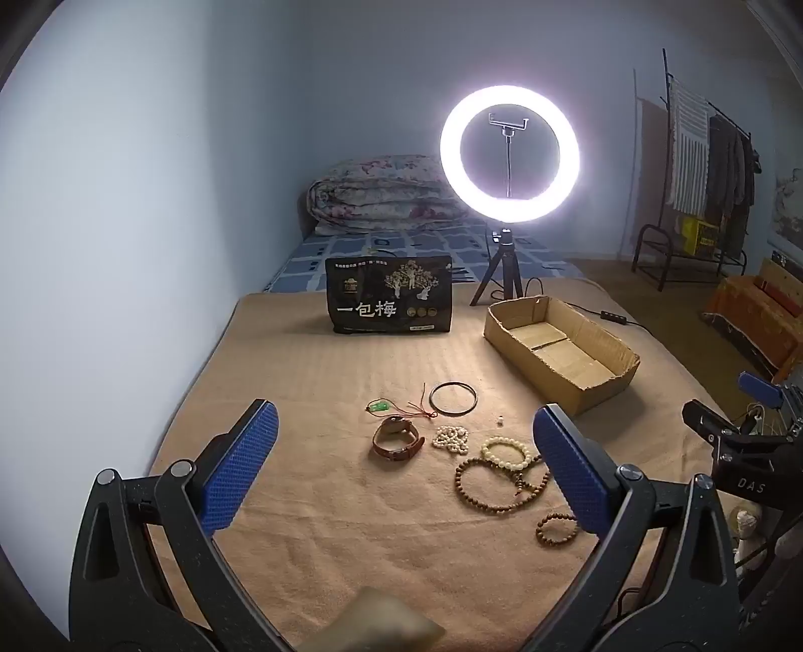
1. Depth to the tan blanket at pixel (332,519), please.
About 27.5 centimetres from the camera.
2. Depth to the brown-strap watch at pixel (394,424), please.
About 37.8 centimetres from the camera.
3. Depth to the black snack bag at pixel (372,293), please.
About 56.7 centimetres from the camera.
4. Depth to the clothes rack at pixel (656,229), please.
About 141.0 centimetres from the camera.
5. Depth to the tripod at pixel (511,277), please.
About 57.6 centimetres from the camera.
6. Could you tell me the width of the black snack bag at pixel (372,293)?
14.0 centimetres, roughly.
